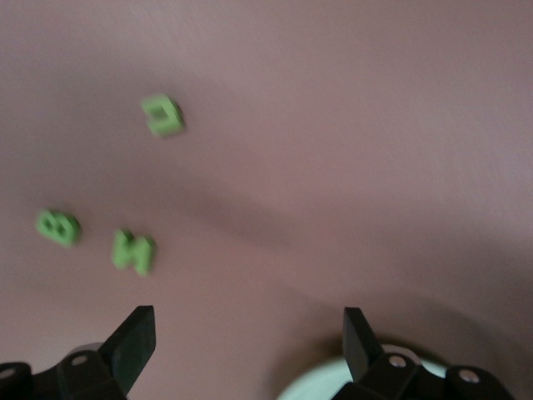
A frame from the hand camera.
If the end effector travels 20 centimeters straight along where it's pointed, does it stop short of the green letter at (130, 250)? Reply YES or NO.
NO
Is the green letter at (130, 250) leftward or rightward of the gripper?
Left
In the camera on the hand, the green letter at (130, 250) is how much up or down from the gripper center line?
Up by 1.4 centimeters
